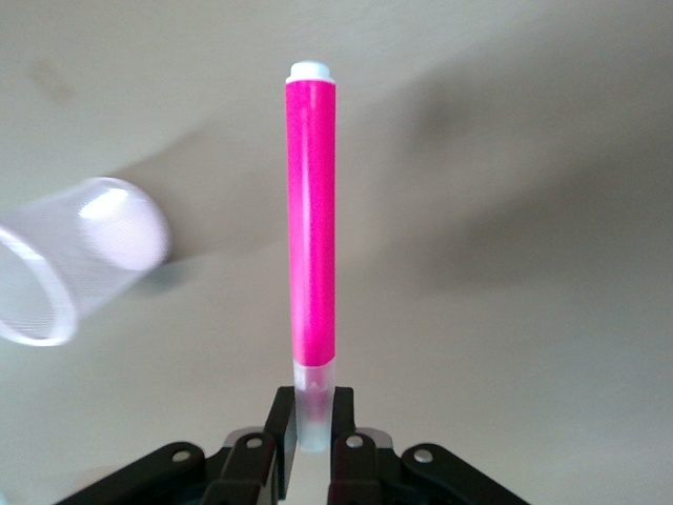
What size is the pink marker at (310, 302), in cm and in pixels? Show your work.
Physical size: about 12.8 cm
Edges: (310, 62), (310, 450)
Apparent size = 450 - 62 = 388 px
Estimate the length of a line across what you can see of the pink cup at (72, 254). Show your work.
Physical size: about 8.0 cm
Edges: (49, 196), (95, 309)
Apparent size = sqrt((95 - 49)^2 + (309 - 196)^2) = 122 px
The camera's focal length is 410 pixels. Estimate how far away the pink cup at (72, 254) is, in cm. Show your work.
Depth = focal length * physical size / apparent size = 410 * 8.0 / 122 = 26.9 cm
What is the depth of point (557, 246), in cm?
23.4
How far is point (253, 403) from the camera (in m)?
0.383
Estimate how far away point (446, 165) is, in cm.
23.1
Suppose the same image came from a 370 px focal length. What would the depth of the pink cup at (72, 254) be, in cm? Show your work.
Depth = focal length * physical size / apparent size = 370 * 8.0 / 122 = 24.3 cm
